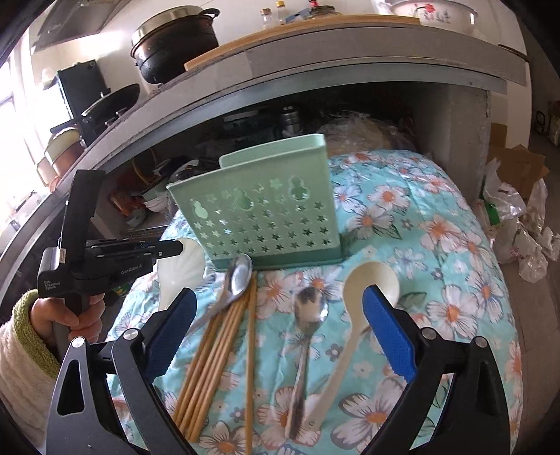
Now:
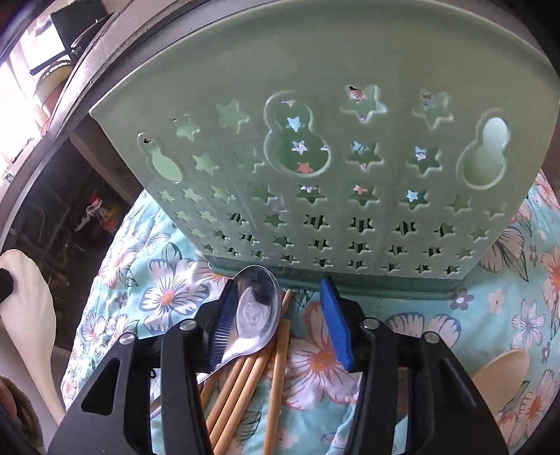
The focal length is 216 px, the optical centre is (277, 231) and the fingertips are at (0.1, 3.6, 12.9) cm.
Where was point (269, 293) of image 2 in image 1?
[245, 268]
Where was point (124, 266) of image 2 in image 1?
[157, 277]
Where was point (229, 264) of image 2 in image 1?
[224, 263]
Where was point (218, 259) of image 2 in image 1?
[219, 260]
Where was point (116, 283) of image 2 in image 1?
[152, 288]
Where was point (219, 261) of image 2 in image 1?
[219, 262]
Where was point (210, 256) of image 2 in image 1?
[215, 260]
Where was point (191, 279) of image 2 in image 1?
[205, 274]
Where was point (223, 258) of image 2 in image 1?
[222, 259]
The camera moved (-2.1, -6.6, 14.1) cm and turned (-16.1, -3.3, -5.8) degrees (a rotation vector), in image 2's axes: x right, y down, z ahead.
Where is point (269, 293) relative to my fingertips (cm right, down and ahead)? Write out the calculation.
Same point in image 1: (245, 268)
Lens distortion: small
With the camera's turn undone = (245, 268) rotated by (16.1, 3.3, 5.8) degrees = (257, 204)
Shift in y = 204 - 293 = -89 px
Pixels from centre = 204 - 231 = -27 px
Depth = (focal length * move down - pixels from centre * move ahead) / shift = (216 * (-6.6) - (-27) * 14.1) / (-89) = (-1425.6 - (-380.7)) / (-89) = -1044.9 / (-89) = 11.7 cm
Right of the camera = (x - centre x) * depth / focal length = (269 - 277) * 11.7 / 216 = -0.4 cm
Down from the camera = (y - centre y) * depth / focal length = (293 - 231) * 11.7 / 216 = 3.4 cm
Offset = (right, down, depth) - fingertips = (-0.4, 3.4, 11.7) - (0.1, 3.6, 12.9) = (-0.5, -0.2, -1.2) cm
Would closing now pinch that exact spot? yes
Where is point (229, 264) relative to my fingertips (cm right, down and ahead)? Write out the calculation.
Same point in image 1: (224, 263)
Lens distortion: small
With the camera's turn undone = (224, 263) rotated by (16.1, 3.3, 5.8) degrees = (237, 197)
Shift in y = 197 - 264 = -67 px
Pixels from centre = 197 - 231 = -34 px
Depth = (focal length * move down - pixels from centre * move ahead) / shift = (216 * (-6.6) - (-34) * 14.1) / (-67) = (-1425.6 - (-479.4)) / (-67) = -946.2 / (-67) = 14.1 cm
Right of the camera = (x - centre x) * depth / focal length = (229 - 277) * 14.1 / 216 = -3.1 cm
Down from the camera = (y - centre y) * depth / focal length = (264 - 231) * 14.1 / 216 = 2.2 cm
Offset = (right, down, depth) - fingertips = (-3.1, 2.2, 14.1) - (0.1, 3.6, 12.9) = (-3.2, -1.4, 1.2) cm
Would closing now pinch that exact spot? no
